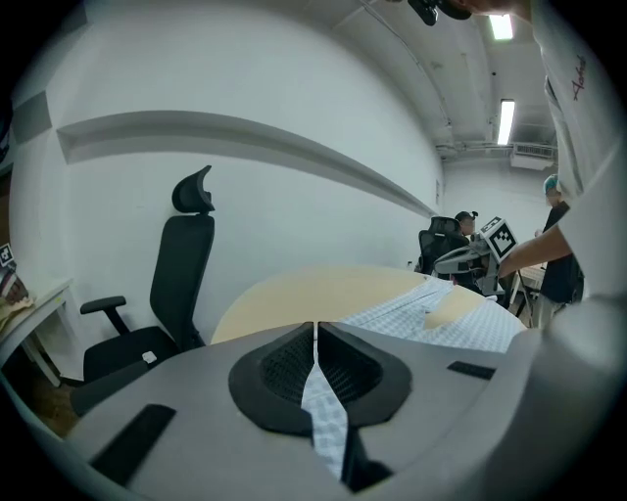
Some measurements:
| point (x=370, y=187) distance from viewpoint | 4.7 ft |
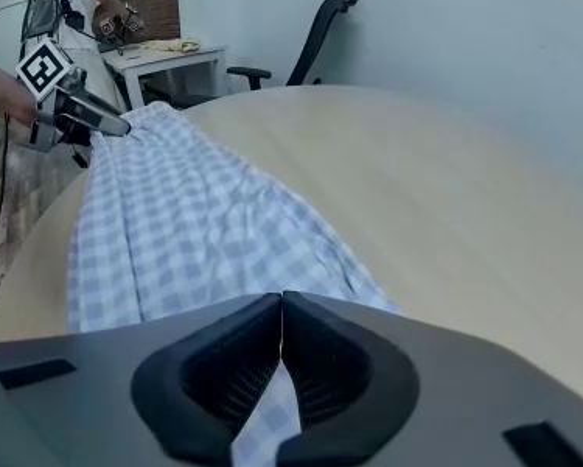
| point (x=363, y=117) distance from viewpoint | 1.3 ft |
